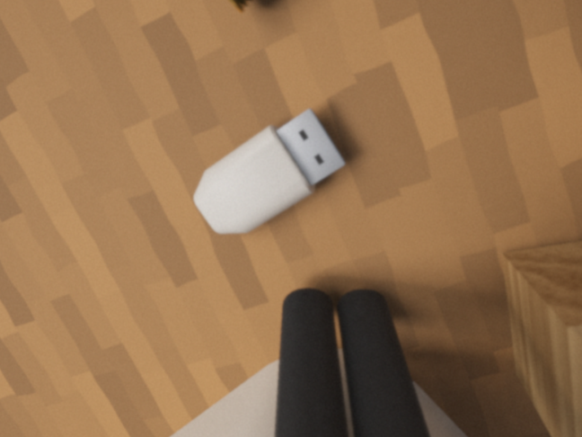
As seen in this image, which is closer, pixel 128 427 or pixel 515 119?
pixel 515 119

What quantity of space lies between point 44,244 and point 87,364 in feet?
0.13

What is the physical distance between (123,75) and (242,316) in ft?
0.22

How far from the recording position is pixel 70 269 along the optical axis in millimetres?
113

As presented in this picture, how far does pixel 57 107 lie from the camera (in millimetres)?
98

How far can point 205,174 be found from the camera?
0.09m

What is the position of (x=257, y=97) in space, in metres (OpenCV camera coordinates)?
(-0.008, -0.028, 0.089)

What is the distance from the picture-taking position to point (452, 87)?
8.1 cm

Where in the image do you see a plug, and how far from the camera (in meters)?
(267,174), 0.085 meters

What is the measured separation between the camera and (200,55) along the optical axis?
0.290ft

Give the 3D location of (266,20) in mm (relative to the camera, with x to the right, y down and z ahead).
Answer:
(-5, -43, 84)

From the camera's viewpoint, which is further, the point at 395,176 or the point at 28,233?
the point at 28,233

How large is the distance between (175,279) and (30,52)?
67 millimetres

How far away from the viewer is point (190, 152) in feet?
0.31

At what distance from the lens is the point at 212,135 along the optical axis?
94 millimetres

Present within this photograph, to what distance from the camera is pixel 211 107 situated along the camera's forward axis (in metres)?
0.09
